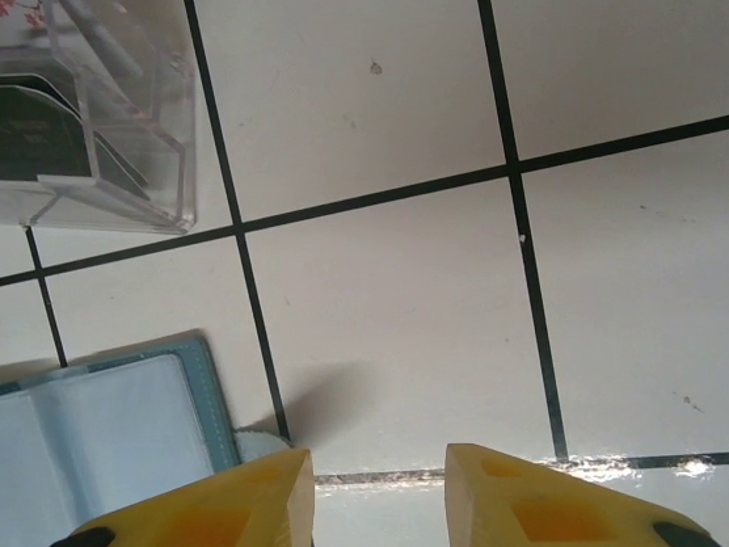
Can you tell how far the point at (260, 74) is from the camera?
7.2 inches
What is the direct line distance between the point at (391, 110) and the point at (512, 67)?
1.6 inches
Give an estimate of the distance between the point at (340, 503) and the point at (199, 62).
6.8 inches
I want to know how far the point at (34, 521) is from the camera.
9.0 inches
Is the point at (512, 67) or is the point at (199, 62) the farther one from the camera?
the point at (199, 62)
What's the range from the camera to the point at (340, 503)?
7.7 inches
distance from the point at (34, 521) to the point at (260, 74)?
8.6 inches
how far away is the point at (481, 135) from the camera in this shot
6.5 inches
